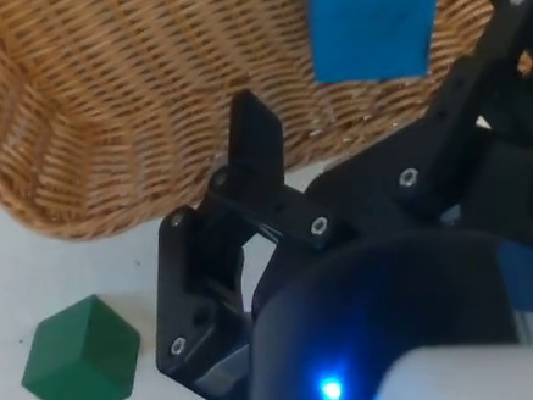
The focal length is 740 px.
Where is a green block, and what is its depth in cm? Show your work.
Position in the image: (81, 368)
Opposite edges: (33, 341), (134, 369)
Size in pixels = √((134 − 33)² + (369 − 341)²) = 105 px
True size ≈ 6.8 cm
Depth = focal length × true size ÷ size in pixels = 740 × 6.8 ÷ 105 = 47.9 cm
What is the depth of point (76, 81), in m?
0.37
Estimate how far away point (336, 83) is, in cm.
35.7
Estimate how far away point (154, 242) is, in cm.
45.9
